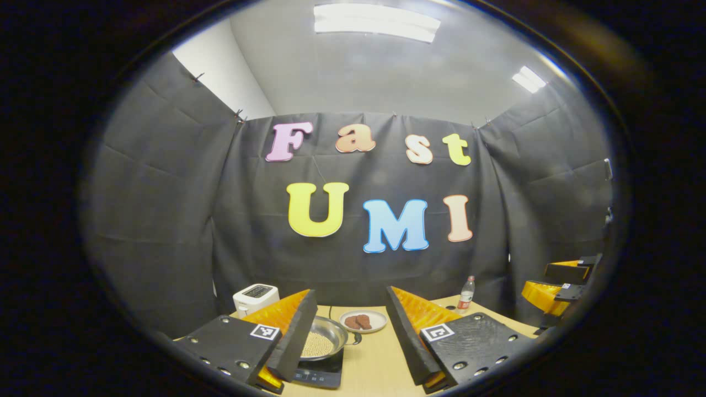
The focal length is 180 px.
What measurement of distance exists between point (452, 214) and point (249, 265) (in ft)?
4.183

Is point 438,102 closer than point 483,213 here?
No

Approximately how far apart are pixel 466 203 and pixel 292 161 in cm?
116.9

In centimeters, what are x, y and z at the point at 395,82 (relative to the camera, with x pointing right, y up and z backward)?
(58.2, 184.9, -184.5)

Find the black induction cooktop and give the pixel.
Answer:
[322, 374]

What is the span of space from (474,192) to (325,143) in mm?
1081

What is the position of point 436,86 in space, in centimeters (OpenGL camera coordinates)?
(114.4, 180.7, -173.9)

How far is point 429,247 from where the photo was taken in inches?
36.50

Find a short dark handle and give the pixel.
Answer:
(356, 339)

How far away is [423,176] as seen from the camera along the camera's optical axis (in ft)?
3.393

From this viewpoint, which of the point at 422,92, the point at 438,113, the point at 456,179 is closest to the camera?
the point at 456,179

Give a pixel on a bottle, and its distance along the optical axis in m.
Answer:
(466, 294), 0.582 m

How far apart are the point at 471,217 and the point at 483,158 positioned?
52.8cm

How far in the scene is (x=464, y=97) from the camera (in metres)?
1.752

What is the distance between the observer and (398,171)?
1037 millimetres

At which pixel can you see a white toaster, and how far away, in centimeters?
[255, 298], 51.9 centimeters

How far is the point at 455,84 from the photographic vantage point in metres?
1.596

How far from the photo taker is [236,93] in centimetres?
136.1

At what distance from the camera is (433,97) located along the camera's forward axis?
194.4cm

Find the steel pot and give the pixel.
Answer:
[324, 337]

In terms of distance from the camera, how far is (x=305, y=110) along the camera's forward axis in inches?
97.51
